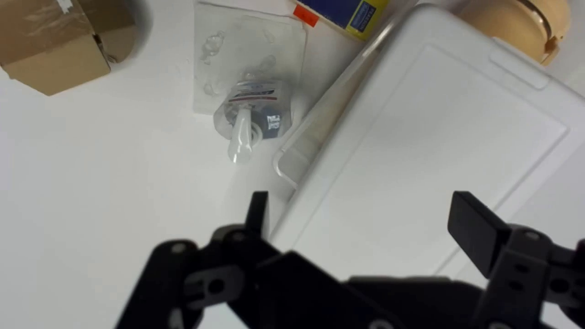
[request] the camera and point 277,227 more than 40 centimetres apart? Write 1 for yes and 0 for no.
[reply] 0
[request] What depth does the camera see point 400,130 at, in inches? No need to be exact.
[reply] about 12 inches
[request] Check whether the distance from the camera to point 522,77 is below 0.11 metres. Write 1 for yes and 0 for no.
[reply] 0
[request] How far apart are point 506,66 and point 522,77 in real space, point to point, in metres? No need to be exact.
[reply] about 0.02 metres
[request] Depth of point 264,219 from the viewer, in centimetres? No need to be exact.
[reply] about 13 centimetres
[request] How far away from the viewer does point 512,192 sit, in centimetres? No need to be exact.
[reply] about 32 centimetres
